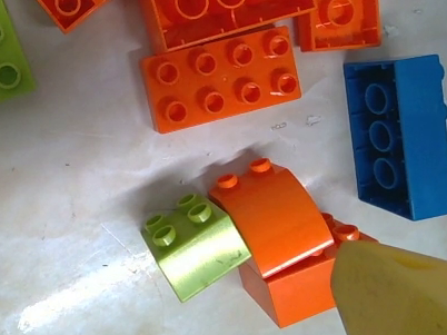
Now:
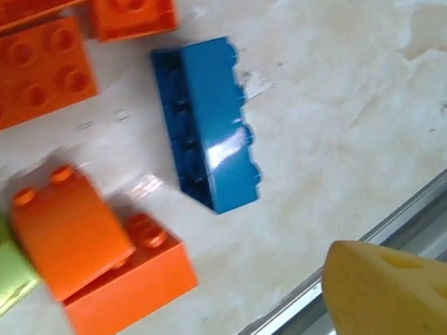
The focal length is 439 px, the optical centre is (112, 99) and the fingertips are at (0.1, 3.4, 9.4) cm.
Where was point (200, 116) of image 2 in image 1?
[404, 125]
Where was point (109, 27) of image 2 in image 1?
[319, 38]
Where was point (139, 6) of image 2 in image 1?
[346, 21]
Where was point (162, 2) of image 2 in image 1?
[367, 20]
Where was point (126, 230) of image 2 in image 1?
[326, 222]
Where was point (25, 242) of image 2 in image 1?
[234, 219]
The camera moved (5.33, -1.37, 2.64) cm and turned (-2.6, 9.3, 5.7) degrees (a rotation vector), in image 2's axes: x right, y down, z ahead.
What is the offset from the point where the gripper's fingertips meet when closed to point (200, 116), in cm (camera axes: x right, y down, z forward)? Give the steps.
Match in image 1: (404, 125)
Lens distortion: small
With the camera's turn undone = (404, 125) rotated by (2.6, -9.3, -5.7) degrees = (311, 80)
Disparity in x = 311 - 200 = 111 px
Pixels from centre = 311 - 112 = 199 px
Depth = (focal length · move right - pixels from centre · move ahead) / disparity = (439 · 5.33 - 199 · 2.64) / 111 = (2339.87 - 525.36) / 111 = 1814.51 / 111 = 16.3 cm
Right of the camera = (x - centre x) · depth / focal length = (200 - 112) · 16.3 / 439 = 3.3 cm
Down from the camera = (y - centre y) · depth / focal length = (116 - 99) · 16.3 / 439 = 0.6 cm
From the fingertips = (right, down, depth) - fingertips = (3.3, 0.6, 16.3) - (0.1, 3.4, 9.4) = (3.2, -2.8, 6.9) cm
Would closing now pinch that exact spot? no
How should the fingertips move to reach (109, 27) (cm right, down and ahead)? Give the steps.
Match in image 1: (319, 38)
Lens distortion: small
With the camera's turn undone = (319, 38) rotated by (2.6, -9.3, -5.7) degrees = (231, 6)
Disparity in x = 231 - 109 = 122 px
Pixels from centre = 231 - 112 = 119 px
Depth = (focal length · move right - pixels from centre · move ahead) / disparity = (439 · 5.33 - 119 · 2.64) / 122 = (2339.87 - 314.16) / 122 = 2025.71 / 122 = 16.6 cm
Right of the camera = (x - centre x) · depth / focal length = (109 - 112) · 16.6 / 439 = -0.1 cm
Down from the camera = (y - centre y) · depth / focal length = (27 - 99) · 16.6 / 439 = -2.7 cm
From the fingertips = (right, down, depth) - fingertips = (-0.1, -2.7, 16.6) - (0.1, 3.4, 9.4) = (-0.2, -6.1, 7.2) cm
Would closing now pinch that exact spot? no
